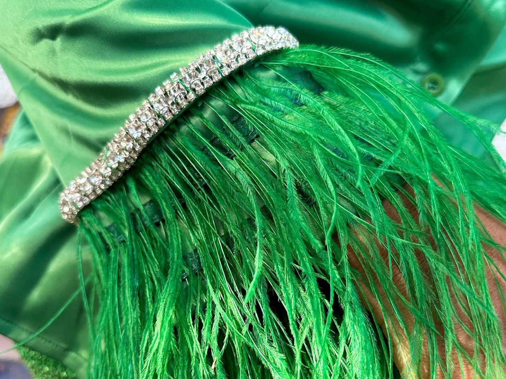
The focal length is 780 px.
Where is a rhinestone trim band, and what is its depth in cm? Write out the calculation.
Pixel: (167, 110)
Edges: (59, 205), (271, 26)
Span in the image = √((271 − 59)² + (205 − 26)²) = 277 px
Physical span ≈ 9.5 cm
Depth = focal length × physical span ÷ span in the image = 780 × 9.5 ÷ 277 = 26.8 cm
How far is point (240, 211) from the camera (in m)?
0.262
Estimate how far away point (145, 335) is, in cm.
26.8
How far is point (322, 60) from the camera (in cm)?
27.6
